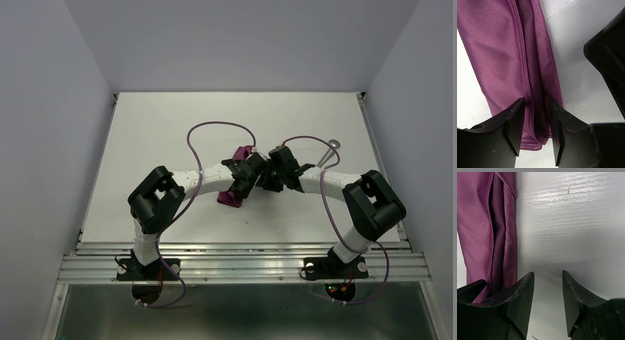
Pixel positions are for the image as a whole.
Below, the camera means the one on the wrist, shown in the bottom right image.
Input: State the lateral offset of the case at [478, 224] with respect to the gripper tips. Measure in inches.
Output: left: 3.2
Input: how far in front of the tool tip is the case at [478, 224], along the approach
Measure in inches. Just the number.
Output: 2.1
